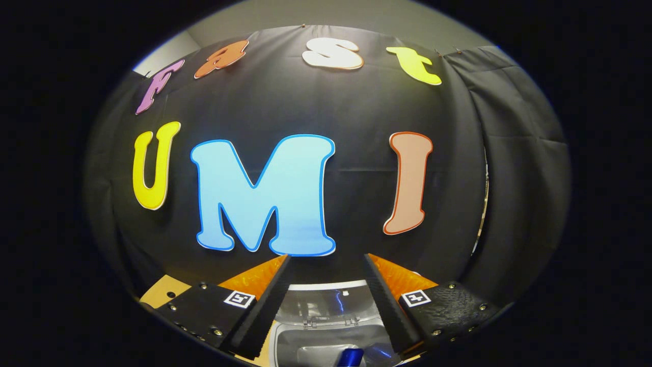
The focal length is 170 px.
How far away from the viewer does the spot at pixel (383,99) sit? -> about 0.356 metres
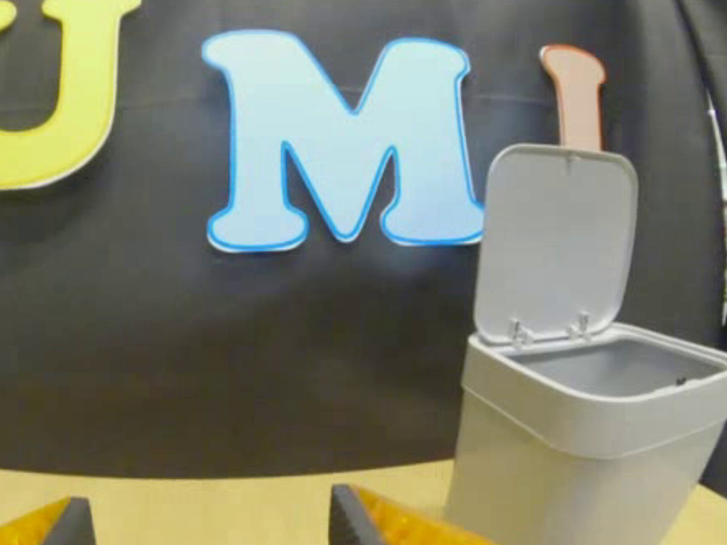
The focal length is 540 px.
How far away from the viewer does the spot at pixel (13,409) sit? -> about 0.578 metres
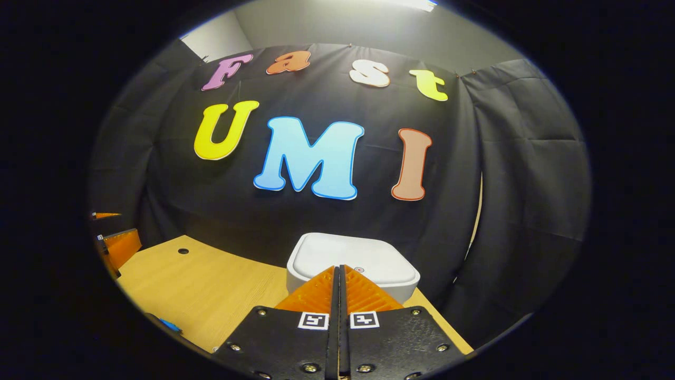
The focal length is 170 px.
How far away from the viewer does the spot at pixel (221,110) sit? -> about 0.491 metres
